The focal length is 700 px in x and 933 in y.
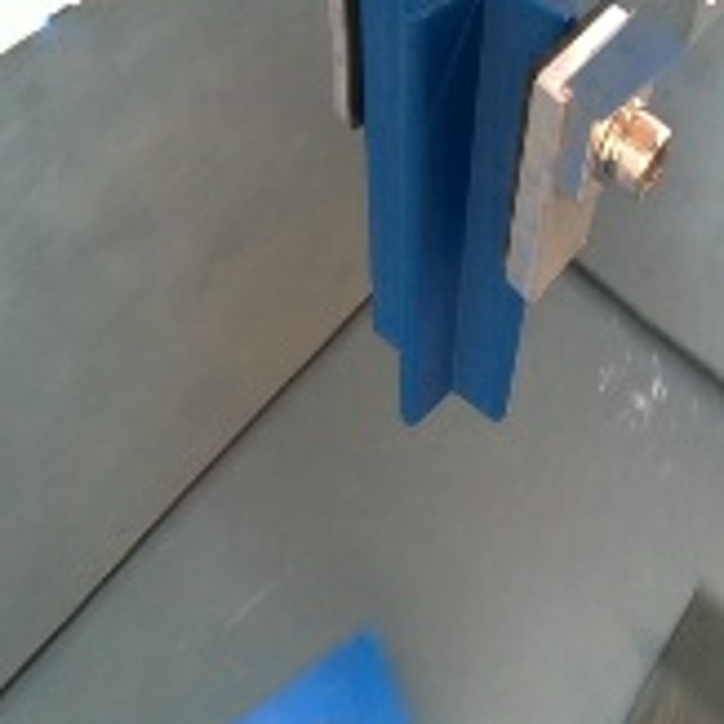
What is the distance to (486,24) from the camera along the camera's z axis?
0.120 metres

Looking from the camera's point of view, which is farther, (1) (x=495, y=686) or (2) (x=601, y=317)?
(2) (x=601, y=317)

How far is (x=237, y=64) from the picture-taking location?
1.410ft

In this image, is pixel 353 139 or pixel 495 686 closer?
pixel 495 686

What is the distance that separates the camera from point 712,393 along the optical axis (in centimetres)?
44.3

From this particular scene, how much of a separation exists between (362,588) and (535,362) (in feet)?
0.532

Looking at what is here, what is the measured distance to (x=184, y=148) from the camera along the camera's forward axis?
16.43 inches

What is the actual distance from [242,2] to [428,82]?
1.139ft

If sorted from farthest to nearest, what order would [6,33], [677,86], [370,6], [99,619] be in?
1. [6,33]
2. [677,86]
3. [99,619]
4. [370,6]

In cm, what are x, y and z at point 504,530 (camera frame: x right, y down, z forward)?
(8.5, 7.5, 41.2)

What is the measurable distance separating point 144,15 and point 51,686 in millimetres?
285

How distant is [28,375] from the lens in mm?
384

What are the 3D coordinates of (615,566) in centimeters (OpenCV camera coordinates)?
(14.7, 8.9, 39.8)

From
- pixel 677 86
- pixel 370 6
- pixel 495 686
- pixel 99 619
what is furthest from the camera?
pixel 677 86

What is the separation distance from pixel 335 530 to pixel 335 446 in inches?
1.70

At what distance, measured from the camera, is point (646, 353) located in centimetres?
46.0

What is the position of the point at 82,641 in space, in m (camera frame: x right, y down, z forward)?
(-0.154, 0.116, 0.401)

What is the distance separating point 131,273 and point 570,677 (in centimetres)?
29.7

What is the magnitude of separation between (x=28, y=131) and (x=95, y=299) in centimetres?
7.5

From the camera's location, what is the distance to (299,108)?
1.480 feet

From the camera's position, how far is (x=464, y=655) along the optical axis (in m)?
0.383

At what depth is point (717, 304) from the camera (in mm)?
435

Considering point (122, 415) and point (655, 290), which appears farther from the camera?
point (655, 290)
